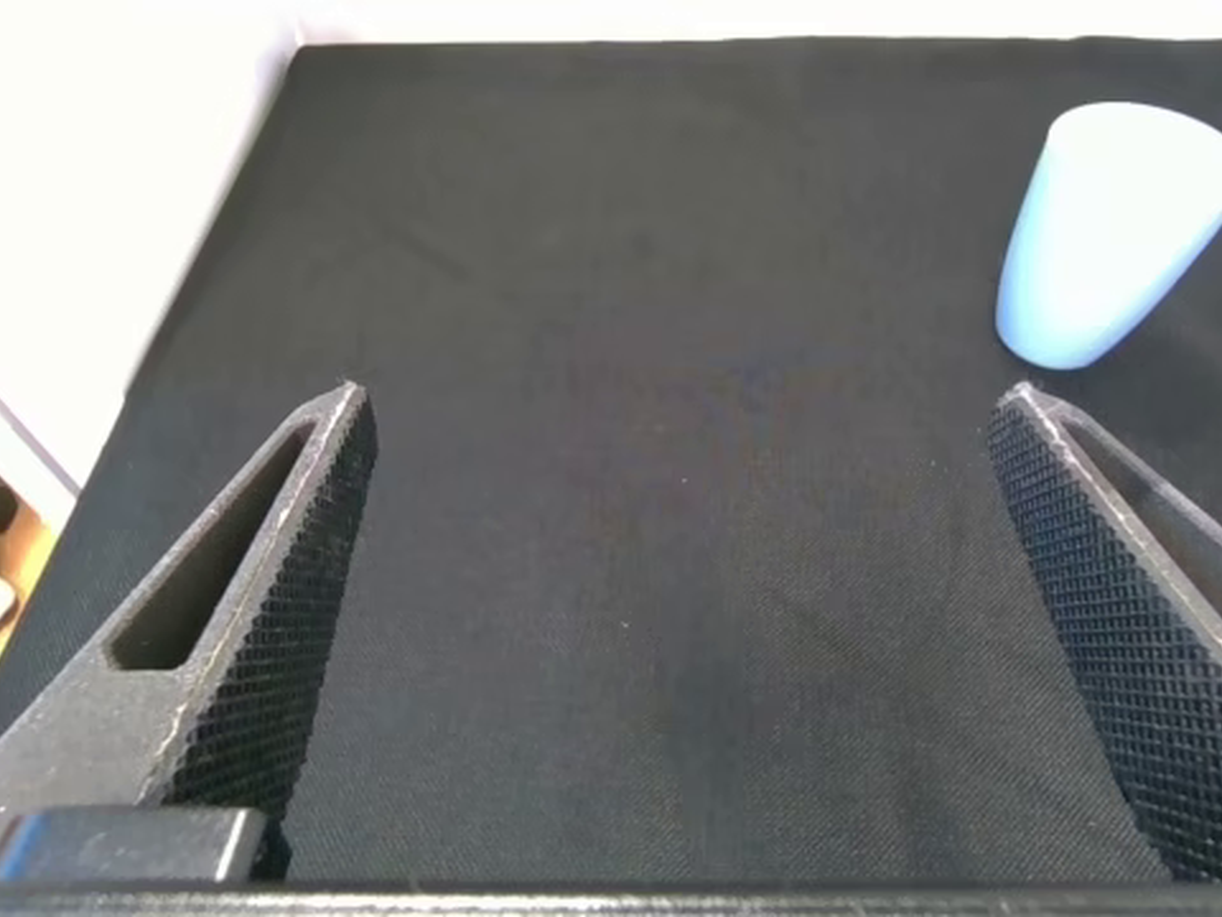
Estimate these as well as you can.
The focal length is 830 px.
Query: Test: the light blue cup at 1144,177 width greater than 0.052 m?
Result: yep
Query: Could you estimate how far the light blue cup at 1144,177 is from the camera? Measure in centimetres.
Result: 36 cm
